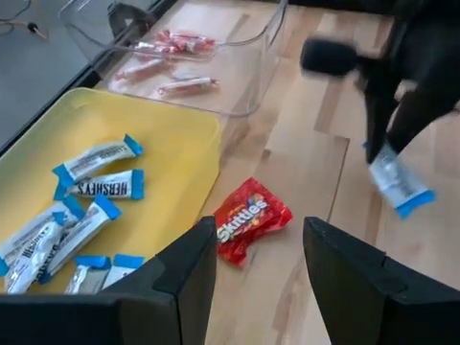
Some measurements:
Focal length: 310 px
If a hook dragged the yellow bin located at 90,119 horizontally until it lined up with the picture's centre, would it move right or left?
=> right
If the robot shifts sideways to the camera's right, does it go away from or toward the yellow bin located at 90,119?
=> away from
